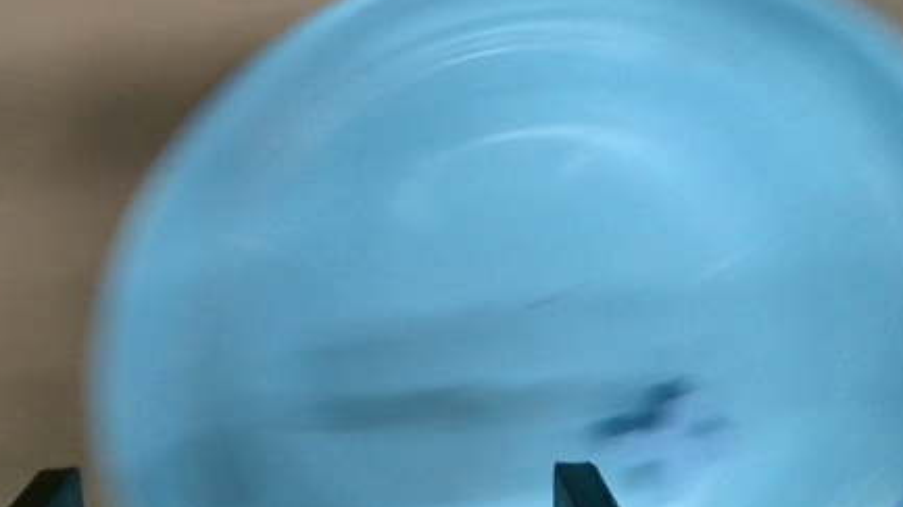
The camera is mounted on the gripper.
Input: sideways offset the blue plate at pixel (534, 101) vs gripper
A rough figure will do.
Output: 2 inches right
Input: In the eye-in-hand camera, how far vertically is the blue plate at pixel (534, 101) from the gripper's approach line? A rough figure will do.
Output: 3 inches up
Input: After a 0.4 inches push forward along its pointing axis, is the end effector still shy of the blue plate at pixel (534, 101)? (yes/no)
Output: Yes
